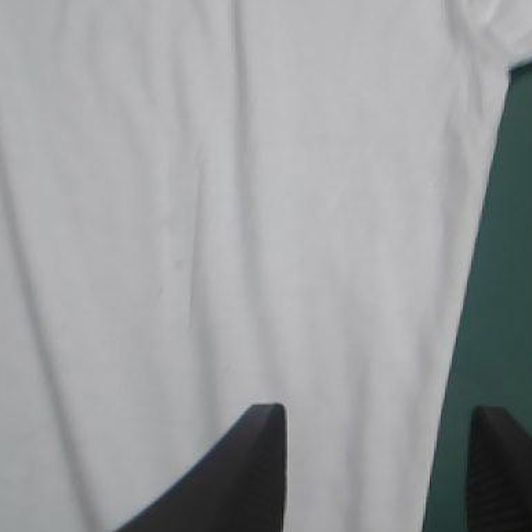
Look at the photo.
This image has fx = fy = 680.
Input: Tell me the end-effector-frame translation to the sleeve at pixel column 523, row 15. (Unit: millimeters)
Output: 81 right, then 73 up, then 293 forward
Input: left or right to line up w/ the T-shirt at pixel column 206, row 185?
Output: left
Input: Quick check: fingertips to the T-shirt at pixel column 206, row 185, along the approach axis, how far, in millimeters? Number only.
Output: 244
